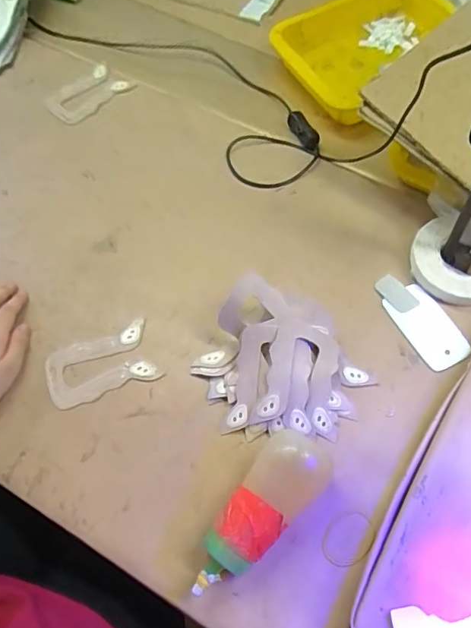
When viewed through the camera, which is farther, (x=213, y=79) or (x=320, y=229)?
(x=213, y=79)

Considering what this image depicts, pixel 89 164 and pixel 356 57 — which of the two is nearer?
pixel 89 164

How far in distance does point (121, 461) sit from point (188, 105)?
494 millimetres

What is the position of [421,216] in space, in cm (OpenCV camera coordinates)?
(21.8, -10.8, 56.9)

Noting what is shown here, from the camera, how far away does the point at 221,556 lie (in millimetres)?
365

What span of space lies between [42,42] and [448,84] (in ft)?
1.95

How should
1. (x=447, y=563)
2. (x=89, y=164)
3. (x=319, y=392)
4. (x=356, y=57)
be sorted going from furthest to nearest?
(x=356, y=57) > (x=89, y=164) > (x=319, y=392) > (x=447, y=563)

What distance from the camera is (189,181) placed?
626 mm

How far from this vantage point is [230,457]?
0.45 metres

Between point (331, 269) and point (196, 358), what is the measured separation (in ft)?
0.62

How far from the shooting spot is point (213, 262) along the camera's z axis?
0.57m

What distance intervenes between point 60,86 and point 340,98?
38.4cm

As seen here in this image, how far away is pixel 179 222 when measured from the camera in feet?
1.95

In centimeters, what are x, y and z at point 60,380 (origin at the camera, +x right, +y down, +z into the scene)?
(-18.0, 7.4, 50.1)

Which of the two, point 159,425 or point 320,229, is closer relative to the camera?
point 159,425

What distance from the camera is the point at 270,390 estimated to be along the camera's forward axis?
0.46m

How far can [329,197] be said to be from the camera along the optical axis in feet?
2.01

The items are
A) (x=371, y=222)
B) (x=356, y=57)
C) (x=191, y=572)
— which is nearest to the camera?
(x=191, y=572)

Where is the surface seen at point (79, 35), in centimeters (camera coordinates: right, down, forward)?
(-22.9, -40.2, 81.7)

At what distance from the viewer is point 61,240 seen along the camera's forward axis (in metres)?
0.60

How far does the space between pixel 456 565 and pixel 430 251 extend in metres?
0.33

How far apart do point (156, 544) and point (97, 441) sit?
0.12 metres

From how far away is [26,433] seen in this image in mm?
472
